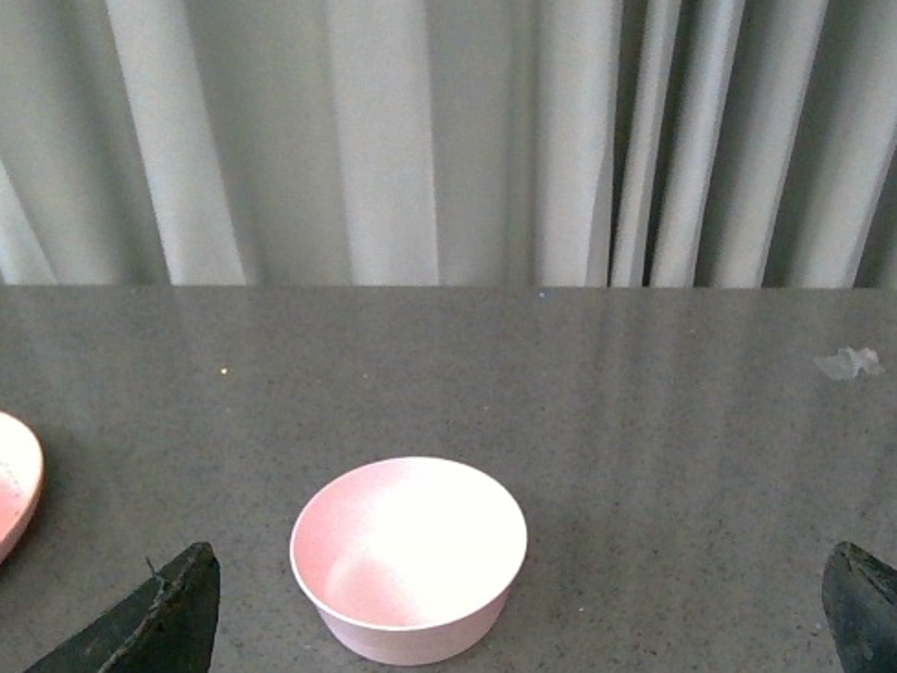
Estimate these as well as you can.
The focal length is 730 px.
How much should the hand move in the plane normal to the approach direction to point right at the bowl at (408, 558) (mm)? 39 millimeters to the left, then 218 millimeters down.
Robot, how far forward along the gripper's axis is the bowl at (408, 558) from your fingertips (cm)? 24.0 centimeters.
